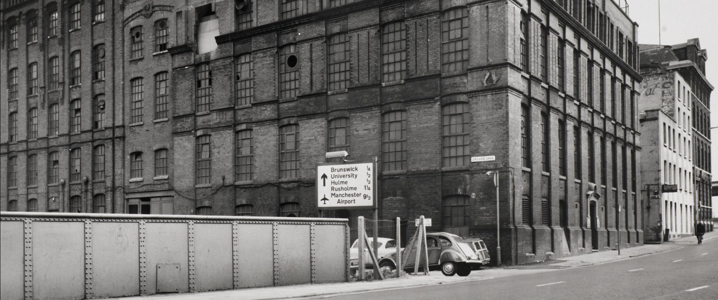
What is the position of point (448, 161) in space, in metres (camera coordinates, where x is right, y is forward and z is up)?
(3.70, 31.70, -0.47)

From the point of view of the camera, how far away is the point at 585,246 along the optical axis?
38.5 m

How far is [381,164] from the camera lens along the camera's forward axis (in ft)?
110

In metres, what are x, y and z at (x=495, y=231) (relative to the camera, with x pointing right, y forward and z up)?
(5.38, 30.06, -3.20)

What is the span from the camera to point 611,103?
4569cm

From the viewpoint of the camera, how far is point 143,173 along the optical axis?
139 ft

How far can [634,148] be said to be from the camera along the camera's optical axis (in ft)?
163

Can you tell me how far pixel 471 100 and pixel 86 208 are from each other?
2514 cm

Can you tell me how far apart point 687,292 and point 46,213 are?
12904 mm

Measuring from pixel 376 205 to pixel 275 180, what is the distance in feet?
49.0

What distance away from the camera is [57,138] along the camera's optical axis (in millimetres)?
46625

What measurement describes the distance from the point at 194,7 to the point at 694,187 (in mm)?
49584

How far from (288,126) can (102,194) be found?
14010 millimetres

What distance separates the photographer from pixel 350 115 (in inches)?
1361

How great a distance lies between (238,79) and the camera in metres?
39.3

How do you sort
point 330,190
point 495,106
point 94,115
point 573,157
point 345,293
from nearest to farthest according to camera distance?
point 345,293
point 330,190
point 495,106
point 573,157
point 94,115

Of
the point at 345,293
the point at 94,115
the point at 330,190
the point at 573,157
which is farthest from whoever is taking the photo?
the point at 94,115

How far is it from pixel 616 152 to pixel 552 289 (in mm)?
31356

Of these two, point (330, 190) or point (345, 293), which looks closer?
point (345, 293)

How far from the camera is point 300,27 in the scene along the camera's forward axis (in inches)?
1442

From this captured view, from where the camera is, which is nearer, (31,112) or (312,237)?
(312,237)

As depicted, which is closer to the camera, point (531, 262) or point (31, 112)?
point (531, 262)

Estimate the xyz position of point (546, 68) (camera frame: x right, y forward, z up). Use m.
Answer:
(8.72, 35.56, 3.79)
